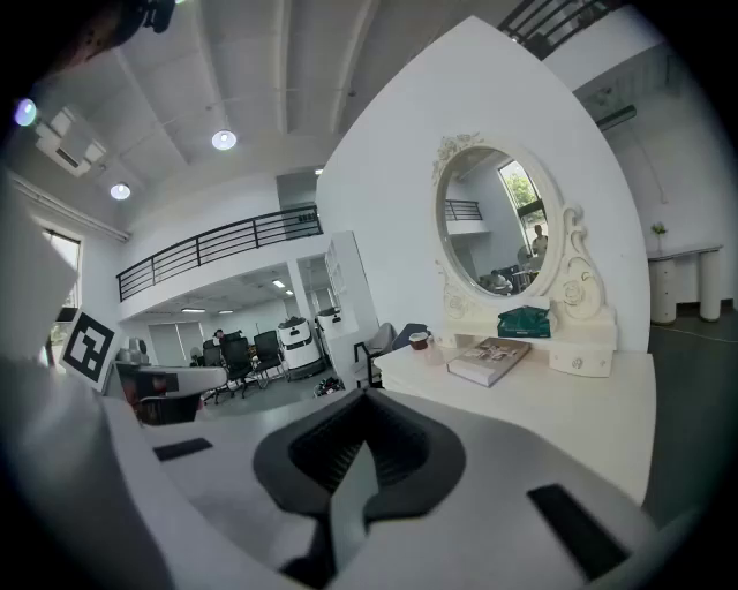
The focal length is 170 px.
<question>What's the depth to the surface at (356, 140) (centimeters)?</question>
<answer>119 cm</answer>
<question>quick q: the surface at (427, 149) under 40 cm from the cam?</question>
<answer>Nope</answer>
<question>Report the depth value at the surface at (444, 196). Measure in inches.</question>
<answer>27 in</answer>
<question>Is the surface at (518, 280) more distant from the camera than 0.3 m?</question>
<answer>Yep</answer>
